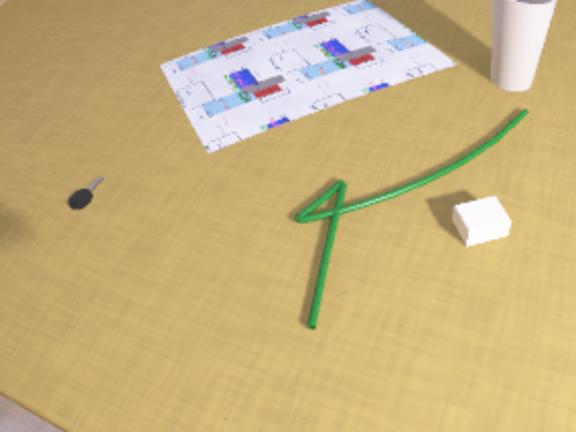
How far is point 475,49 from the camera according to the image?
61.1 cm

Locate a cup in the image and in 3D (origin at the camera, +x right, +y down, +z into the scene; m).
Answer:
(518,31), at (0.221, -0.189, 0.488)

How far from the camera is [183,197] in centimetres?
49.7

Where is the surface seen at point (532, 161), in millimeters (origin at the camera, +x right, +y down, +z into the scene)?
(225, -56, 472)

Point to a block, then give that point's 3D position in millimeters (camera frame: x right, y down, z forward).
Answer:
(481, 220), at (150, 1, 407)

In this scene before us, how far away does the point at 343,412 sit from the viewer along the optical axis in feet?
1.11

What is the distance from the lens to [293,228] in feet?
1.49

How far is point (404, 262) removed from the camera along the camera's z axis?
1.356 ft

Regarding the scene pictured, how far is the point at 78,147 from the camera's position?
0.58m

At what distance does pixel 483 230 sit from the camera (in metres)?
0.40

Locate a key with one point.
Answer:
(82, 195)

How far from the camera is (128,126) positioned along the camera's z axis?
1.936ft

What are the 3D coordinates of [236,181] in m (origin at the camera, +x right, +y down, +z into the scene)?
(-0.047, -0.032, 0.501)
